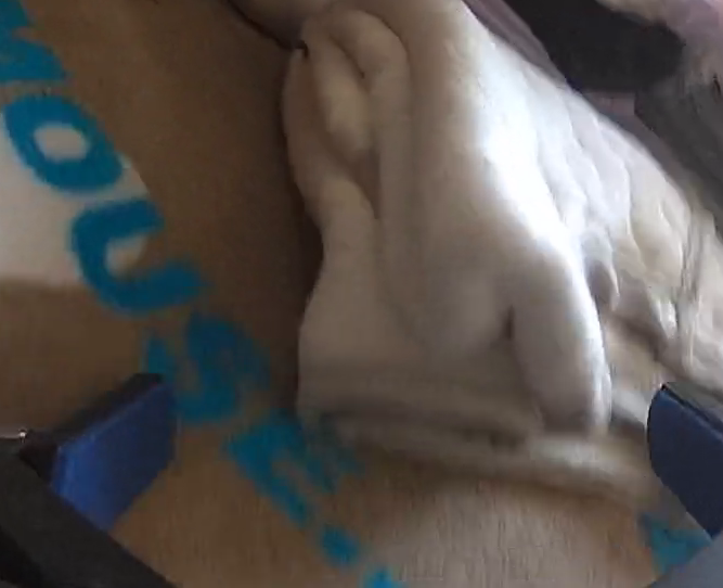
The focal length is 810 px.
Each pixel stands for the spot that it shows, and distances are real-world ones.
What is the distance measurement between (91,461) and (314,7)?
21.0cm

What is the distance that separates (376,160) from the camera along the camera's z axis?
0.606 ft

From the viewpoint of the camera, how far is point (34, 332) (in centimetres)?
14.7

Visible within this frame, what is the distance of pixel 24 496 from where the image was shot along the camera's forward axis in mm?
82

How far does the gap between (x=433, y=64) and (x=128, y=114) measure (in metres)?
0.082

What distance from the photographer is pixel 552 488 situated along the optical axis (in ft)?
0.758

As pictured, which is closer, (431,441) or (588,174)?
(431,441)

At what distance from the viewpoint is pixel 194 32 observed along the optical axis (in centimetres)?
25.5

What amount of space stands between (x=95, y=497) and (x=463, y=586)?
0.105 m

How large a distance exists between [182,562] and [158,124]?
122 millimetres

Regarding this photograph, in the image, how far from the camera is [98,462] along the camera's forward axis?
0.353 ft

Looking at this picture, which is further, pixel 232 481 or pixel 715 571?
pixel 232 481

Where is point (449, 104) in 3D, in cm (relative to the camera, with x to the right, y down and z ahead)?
(2.0, -4.3, 18.2)

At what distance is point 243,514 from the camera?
6.11 inches

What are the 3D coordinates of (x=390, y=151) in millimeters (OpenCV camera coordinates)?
(7, -32, 181)

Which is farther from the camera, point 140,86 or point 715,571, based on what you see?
point 140,86

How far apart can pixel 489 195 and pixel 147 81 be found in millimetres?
114

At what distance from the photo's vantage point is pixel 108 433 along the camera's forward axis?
0.364 ft

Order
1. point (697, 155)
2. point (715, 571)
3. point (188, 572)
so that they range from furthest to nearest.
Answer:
point (697, 155)
point (188, 572)
point (715, 571)

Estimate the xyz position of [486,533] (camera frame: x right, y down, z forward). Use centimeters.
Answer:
(3.1, 6.2, 20.0)

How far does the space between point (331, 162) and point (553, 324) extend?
71 mm

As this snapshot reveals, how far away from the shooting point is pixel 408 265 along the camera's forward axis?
165 mm

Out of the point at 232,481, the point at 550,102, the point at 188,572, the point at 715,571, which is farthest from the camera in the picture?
the point at 550,102
